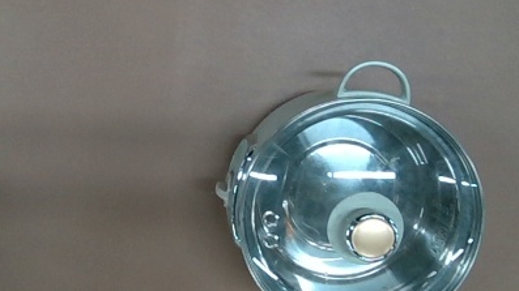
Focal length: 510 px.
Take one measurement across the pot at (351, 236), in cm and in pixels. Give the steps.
True span: about 23.7 cm
Edge pixels: (256, 283), (452, 137)
Apparent span = sqrt((452 - 256)^2 + (283 - 137)^2) = 244 px
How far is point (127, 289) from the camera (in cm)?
64.8
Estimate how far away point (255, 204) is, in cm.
51.0
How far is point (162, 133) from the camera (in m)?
0.625
